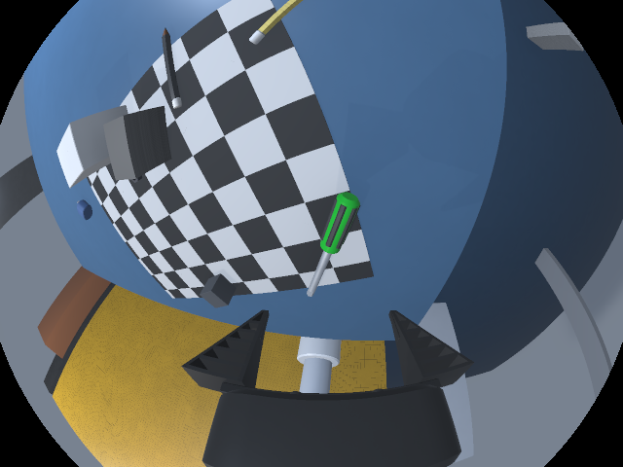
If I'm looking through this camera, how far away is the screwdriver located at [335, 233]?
I'd say 17.1 centimetres.
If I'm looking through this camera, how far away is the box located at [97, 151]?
I'd say 10.8 centimetres.
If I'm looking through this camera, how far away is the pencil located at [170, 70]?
I'd say 10.7 centimetres.
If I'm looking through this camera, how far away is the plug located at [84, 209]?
I'd say 21.4 centimetres.
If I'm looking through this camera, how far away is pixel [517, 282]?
I'd say 108.9 centimetres.
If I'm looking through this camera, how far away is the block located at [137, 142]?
I'd say 11.7 centimetres.
